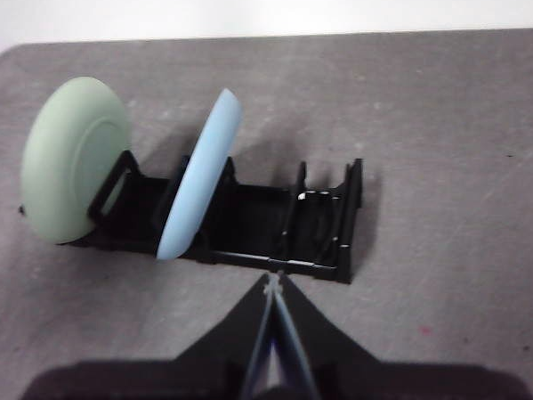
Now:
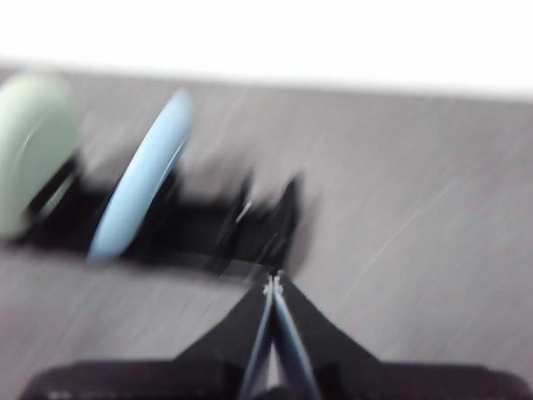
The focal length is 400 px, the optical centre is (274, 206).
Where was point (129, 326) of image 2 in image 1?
[197, 326]
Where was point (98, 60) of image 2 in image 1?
[136, 35]
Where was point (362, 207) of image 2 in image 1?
[430, 185]
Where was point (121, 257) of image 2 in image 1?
[182, 254]
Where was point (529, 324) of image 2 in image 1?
out of view
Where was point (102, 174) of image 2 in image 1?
[154, 163]
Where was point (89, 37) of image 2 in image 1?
[124, 12]
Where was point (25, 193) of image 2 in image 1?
[84, 200]
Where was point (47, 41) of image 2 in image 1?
[84, 20]
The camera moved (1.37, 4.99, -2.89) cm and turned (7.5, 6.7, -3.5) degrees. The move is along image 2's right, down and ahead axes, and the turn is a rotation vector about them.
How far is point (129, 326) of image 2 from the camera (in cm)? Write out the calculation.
Match in image 1: (197, 326)
Lens distortion: small
With the camera's turn undone = (197, 326) rotated by (-7.5, -6.7, 3.5) degrees = (132, 384)
Parallax in y = 384 − 326 = 58 px
Pixels from centre = 384 − 206 = 178 px
Depth = (focal length × move down − pixels from centre × move ahead) ÷ parallax = (400 × 4.99 − 178 × (-2.89)) ÷ 58 = (1996 − (-514.42)) ÷ 58 = 2510.42 ÷ 58 = 43.3 cm
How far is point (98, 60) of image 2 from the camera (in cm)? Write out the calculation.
Match in image 1: (136, 35)
Lens distortion: small
With the camera's turn undone = (136, 35) rotated by (-7.5, -6.7, 3.5) degrees = (99, 78)
Parallax in y = 78 − 60 = 18 px
Pixels from centre = 78 − 206 = -128 px
Depth = (focal length × move down − pixels from centre × move ahead) ÷ parallax = (400 × 4.99 − (-128) × (-2.89)) ÷ 18 = (1996 − 369.92) ÷ 18 = 1626.08 ÷ 18 = 90.3 cm
